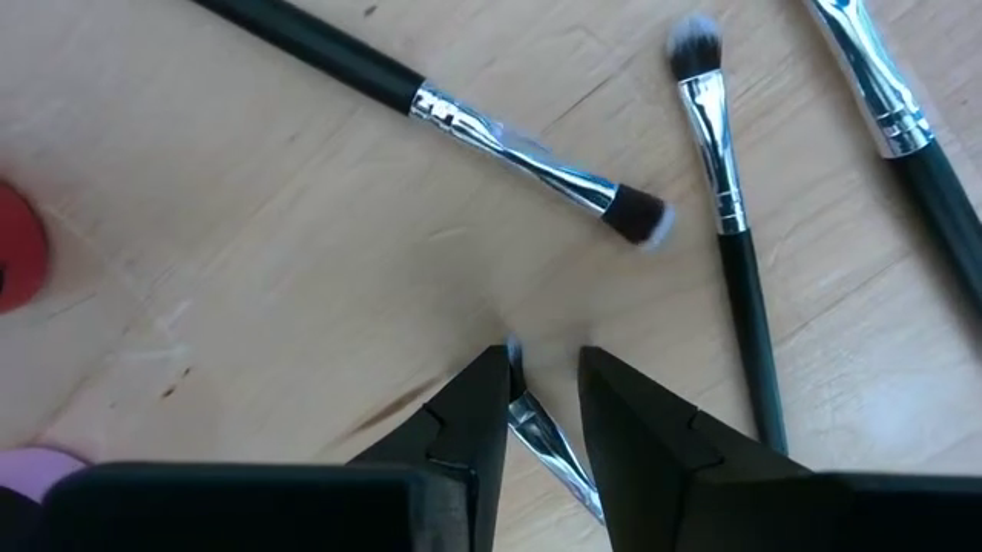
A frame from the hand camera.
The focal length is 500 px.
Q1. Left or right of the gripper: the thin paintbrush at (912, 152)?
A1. right

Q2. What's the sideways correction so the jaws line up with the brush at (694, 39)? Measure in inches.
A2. right 1.1

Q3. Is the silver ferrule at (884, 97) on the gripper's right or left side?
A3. right

